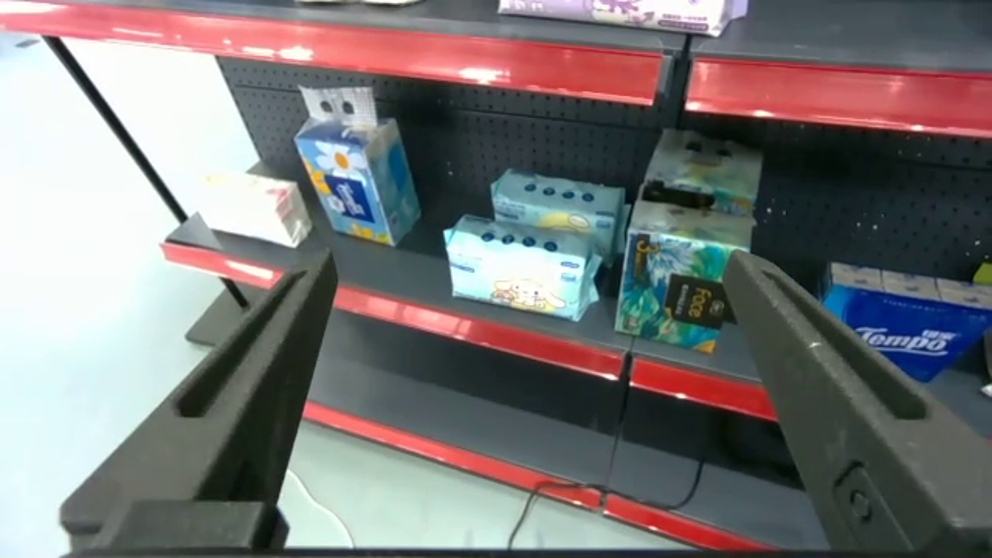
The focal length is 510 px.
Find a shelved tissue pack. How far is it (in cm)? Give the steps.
Position in the image: (524, 265)
Edge pixels: (446, 251), (592, 280)
Size in pixels = √((592 - 446)² + (280 - 251)²) = 149 px
Physical size ≈ 20.4 cm
Depth = focal length · physical size / size in pixels = 510 · 20.4 / 149 = 69.8 cm
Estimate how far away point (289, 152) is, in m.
1.05
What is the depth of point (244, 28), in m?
0.54
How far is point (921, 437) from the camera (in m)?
0.07
